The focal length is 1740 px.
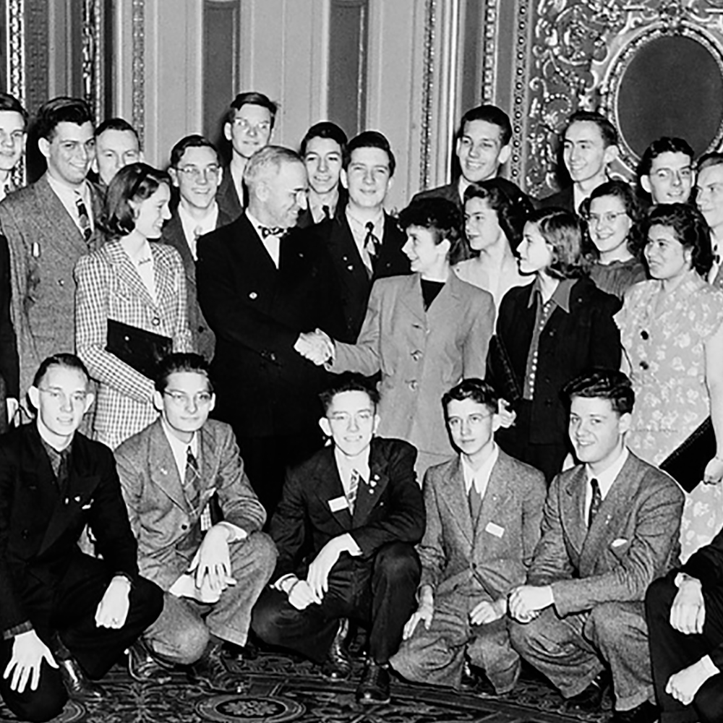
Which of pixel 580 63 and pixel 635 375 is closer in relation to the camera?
pixel 635 375

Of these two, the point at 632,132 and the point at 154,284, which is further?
the point at 632,132

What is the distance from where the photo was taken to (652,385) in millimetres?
5145

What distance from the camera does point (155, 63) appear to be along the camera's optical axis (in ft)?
24.0

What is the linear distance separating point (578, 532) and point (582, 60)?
2.96 meters

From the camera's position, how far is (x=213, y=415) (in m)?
5.52

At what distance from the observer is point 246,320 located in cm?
527

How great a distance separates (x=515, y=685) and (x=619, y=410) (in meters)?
0.86

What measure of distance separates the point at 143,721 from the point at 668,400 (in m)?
1.77

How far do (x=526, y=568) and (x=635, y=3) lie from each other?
3063 mm

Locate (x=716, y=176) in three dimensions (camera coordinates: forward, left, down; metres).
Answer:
(5.45, -1.11, -0.58)

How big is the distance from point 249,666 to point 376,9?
3.35m

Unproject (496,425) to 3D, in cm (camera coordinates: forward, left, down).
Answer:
(523, -41, 19)

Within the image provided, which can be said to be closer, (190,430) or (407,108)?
(190,430)

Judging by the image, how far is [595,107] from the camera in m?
7.32

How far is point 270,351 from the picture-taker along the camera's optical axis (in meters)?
5.29

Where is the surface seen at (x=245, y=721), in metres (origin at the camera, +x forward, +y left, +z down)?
(4.66, 0.31, 0.97)

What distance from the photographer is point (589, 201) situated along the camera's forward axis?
5.48 metres

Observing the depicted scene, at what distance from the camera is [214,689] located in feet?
16.2

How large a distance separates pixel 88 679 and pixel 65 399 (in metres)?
0.80

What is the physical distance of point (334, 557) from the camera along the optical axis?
5016 millimetres
